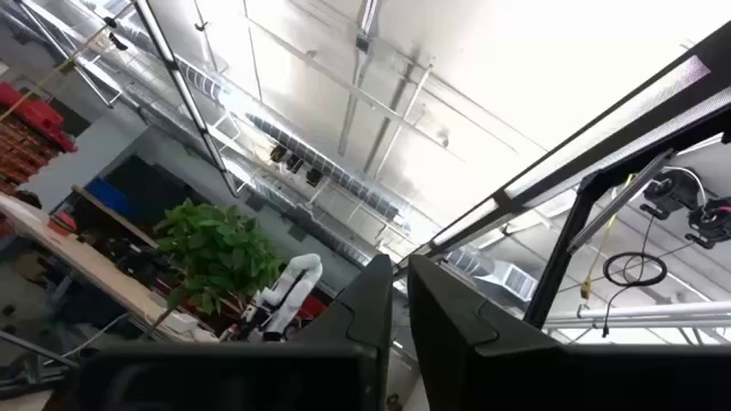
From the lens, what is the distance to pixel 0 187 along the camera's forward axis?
255.5cm

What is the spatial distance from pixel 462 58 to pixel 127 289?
202.2 centimetres

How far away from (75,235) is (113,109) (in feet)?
7.015

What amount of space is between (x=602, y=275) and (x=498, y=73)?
1.184 m

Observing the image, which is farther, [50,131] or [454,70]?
[50,131]

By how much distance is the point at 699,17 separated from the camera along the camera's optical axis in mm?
1327

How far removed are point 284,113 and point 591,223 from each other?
3033mm

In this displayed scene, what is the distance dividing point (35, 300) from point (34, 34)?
7.927 ft

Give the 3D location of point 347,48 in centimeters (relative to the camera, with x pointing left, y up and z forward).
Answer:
(13.4, 104.9, 241.9)

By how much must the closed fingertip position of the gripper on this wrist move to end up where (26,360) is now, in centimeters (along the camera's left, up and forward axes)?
(56.9, -23.0, 49.1)

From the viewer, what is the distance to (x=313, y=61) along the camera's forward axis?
258.5cm

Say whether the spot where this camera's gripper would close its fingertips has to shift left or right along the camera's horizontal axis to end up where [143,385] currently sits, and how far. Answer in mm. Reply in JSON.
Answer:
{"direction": "left", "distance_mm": 32}

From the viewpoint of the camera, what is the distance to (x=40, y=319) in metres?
2.766

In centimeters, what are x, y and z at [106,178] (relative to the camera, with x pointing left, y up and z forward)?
(249.9, 28.4, 350.1)

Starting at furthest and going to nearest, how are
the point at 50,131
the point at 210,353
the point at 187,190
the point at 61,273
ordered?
1. the point at 187,190
2. the point at 61,273
3. the point at 50,131
4. the point at 210,353

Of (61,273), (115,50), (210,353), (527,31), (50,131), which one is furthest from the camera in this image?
(115,50)

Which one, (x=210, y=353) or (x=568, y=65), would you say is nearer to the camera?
(x=210, y=353)

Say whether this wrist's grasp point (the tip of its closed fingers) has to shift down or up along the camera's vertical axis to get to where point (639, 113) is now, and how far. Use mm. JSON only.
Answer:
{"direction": "up", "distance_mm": 297}

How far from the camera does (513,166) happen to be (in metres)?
2.376

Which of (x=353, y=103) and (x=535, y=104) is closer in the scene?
(x=535, y=104)

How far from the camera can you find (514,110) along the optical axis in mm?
2052

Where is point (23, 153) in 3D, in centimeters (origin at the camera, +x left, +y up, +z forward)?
(238.6, 38.0, 253.2)

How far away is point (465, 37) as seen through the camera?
1.899 metres

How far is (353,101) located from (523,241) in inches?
65.71

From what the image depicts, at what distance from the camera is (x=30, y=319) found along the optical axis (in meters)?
2.686

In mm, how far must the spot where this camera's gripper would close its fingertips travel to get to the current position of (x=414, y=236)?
3431

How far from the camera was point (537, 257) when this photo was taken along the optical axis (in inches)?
113.30
